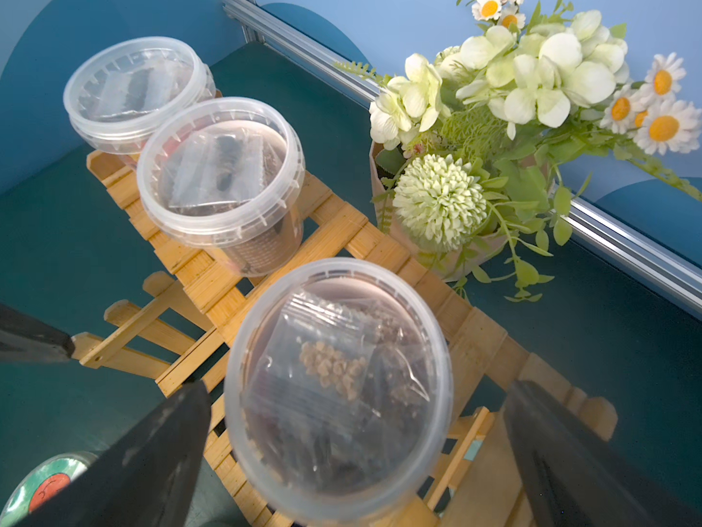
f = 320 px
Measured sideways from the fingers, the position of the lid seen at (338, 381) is 0.5 centimeters to the left.
